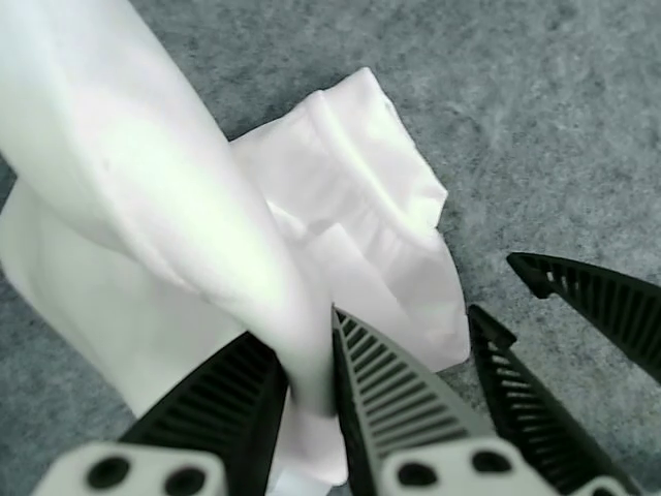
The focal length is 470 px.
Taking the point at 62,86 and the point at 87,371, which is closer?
the point at 62,86

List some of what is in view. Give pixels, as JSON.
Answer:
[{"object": "white shirt", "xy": [341, 197]}]

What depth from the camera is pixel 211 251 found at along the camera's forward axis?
0.099 m

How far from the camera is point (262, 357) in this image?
0.104 m

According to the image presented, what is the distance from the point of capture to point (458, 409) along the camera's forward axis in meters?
0.082

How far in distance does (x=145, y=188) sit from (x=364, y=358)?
0.056 metres

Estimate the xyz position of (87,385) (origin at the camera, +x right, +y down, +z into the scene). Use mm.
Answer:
(-119, 72, 239)

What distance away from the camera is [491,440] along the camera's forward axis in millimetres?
74

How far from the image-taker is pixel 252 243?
103 mm

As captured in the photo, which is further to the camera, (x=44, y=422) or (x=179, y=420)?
(x=44, y=422)

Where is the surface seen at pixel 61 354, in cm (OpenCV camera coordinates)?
(-13.0, 5.5, 23.6)

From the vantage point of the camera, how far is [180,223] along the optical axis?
0.316ft

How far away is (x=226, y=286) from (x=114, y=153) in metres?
0.035

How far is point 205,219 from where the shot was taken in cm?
9.7

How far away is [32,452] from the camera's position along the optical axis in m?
0.250

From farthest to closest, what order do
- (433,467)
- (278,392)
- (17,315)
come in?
(17,315), (278,392), (433,467)

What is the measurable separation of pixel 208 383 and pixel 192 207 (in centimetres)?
3.5
